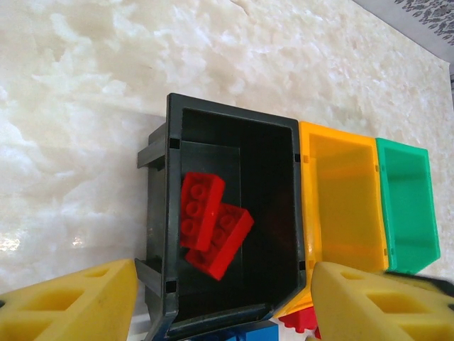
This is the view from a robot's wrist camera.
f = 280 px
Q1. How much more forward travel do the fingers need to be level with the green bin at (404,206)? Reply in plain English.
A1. Approx. 0.253 m.

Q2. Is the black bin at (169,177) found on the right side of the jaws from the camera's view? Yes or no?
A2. No.

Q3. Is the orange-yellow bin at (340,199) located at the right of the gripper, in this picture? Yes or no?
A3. Yes.

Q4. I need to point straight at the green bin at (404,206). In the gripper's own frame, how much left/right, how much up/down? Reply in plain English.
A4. To center the green bin at (404,206) on the tool axis, the gripper moves 0.247 m right and 0.136 m down.

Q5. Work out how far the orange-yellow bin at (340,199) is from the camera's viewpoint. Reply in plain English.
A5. Close to 0.330 m.

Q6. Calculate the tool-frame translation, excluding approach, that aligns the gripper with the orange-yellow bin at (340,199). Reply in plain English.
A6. Move the gripper 0.138 m right and 0.101 m down.

